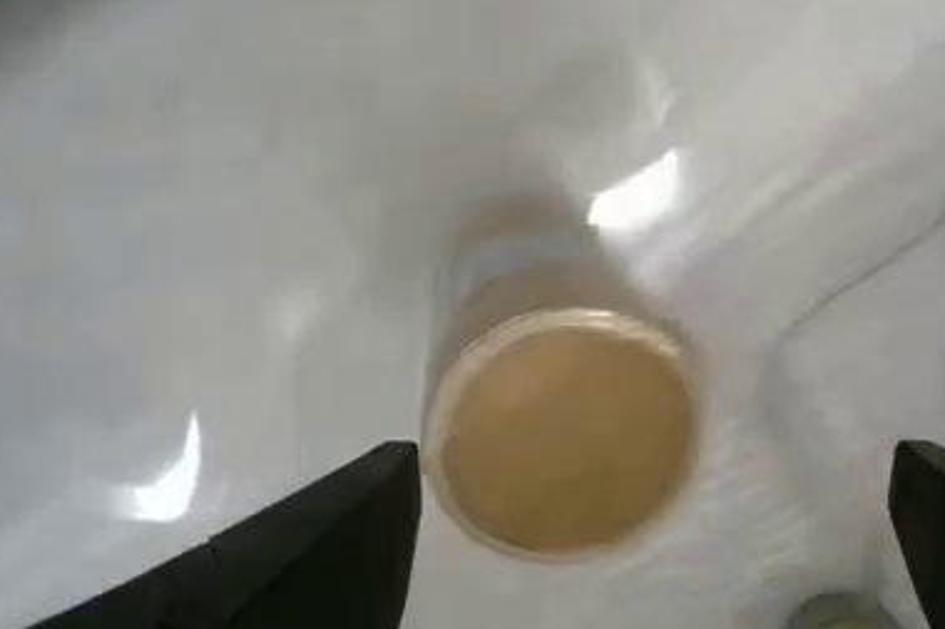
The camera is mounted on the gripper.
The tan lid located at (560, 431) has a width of 5 centimetres.
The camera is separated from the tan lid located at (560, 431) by 16 centimetres.
